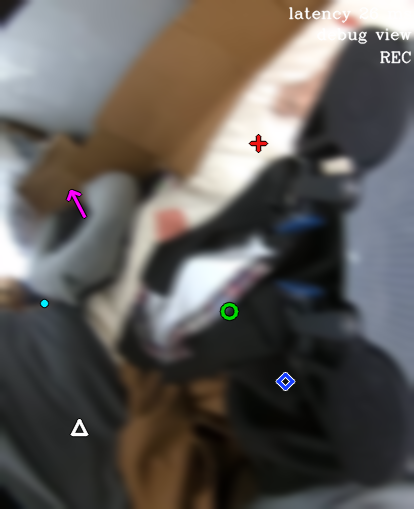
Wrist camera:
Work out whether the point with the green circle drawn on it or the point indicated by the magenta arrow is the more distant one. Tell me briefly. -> The point indicated by the magenta arrow.
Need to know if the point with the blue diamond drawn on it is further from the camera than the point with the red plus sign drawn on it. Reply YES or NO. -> NO.
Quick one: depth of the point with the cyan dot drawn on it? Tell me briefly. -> 13.8 inches.
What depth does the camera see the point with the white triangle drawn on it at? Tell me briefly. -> Approximately 8.9 inches.
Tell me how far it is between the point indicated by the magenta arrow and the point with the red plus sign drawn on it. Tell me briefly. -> Straight line: 16.9 inches.
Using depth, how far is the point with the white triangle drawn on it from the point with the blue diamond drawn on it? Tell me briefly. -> Close to 12.3 inches.
